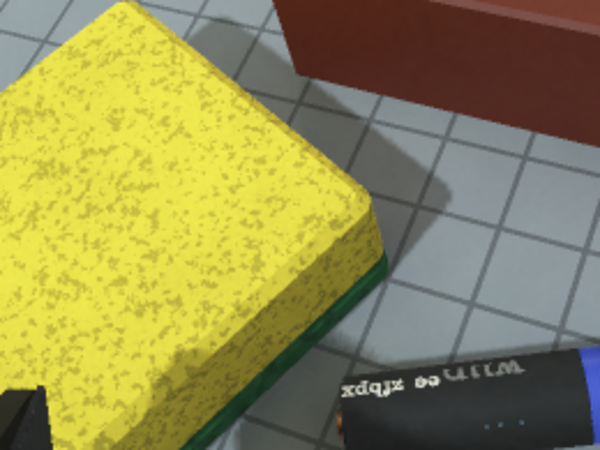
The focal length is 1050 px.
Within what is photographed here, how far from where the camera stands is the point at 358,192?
0.534 ft

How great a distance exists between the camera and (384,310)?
180 mm

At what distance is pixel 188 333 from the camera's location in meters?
0.156

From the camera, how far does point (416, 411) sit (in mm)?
155

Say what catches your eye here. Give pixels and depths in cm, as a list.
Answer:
- battery [511, 405]: 15.3 cm
- sponge [19, 273]: 16.7 cm

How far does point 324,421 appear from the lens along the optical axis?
0.566ft

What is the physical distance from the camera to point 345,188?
0.535 feet

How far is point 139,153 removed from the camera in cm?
17.4
